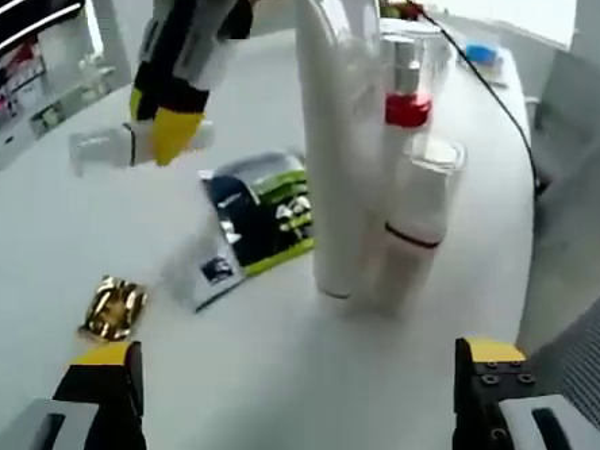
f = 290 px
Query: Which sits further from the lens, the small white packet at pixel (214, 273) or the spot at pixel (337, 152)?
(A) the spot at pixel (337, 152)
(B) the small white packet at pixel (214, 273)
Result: B
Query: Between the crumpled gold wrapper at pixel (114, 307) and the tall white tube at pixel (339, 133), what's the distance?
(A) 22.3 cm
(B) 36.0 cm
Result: A
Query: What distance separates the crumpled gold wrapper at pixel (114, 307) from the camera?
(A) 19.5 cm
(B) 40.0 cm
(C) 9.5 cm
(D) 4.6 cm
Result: A
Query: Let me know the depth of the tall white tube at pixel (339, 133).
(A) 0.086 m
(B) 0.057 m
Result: A
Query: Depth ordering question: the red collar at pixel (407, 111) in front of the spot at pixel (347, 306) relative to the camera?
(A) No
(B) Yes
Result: B
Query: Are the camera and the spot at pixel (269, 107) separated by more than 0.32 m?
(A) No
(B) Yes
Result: B
